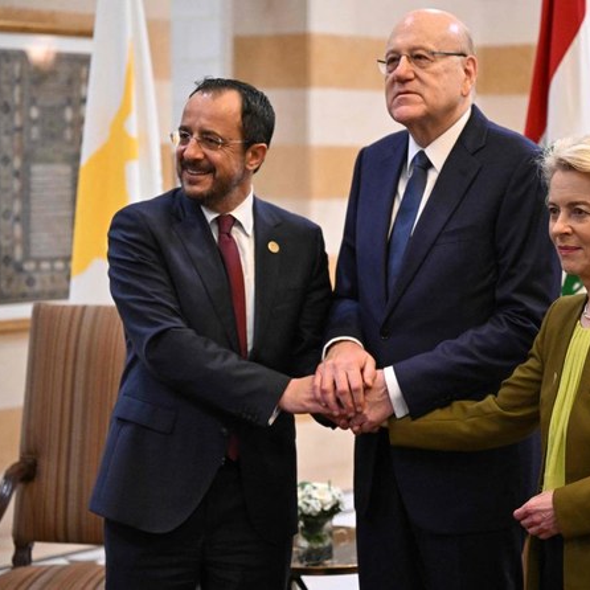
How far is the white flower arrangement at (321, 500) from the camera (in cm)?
489.8
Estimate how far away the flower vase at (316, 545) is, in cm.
491.8
